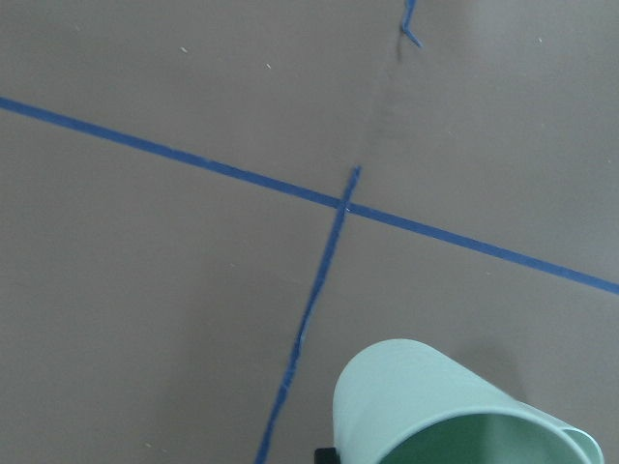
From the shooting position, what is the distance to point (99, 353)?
40.7cm

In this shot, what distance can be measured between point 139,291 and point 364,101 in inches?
10.57

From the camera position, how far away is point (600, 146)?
43.9 cm

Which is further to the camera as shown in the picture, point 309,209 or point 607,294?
point 607,294

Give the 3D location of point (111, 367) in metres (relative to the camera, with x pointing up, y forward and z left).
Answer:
(-0.122, 0.408, 0.180)

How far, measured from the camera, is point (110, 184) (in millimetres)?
399

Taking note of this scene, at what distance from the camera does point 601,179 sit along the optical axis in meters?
0.442

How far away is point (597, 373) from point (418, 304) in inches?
8.10

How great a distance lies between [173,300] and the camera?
1.344 ft

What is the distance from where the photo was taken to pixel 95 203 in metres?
0.399

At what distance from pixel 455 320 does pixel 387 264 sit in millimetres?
89

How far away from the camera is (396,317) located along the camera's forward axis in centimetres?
43.1

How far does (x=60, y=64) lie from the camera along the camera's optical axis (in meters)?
0.387

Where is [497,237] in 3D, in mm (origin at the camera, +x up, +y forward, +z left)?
(-3, 436, -183)

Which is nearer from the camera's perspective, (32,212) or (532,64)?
(32,212)

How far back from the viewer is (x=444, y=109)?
0.422 m

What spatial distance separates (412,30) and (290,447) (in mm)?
405

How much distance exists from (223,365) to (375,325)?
0.483 ft

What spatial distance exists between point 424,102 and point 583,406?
35.0cm

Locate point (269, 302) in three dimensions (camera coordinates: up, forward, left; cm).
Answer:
(-6.3, 41.6, 3.7)
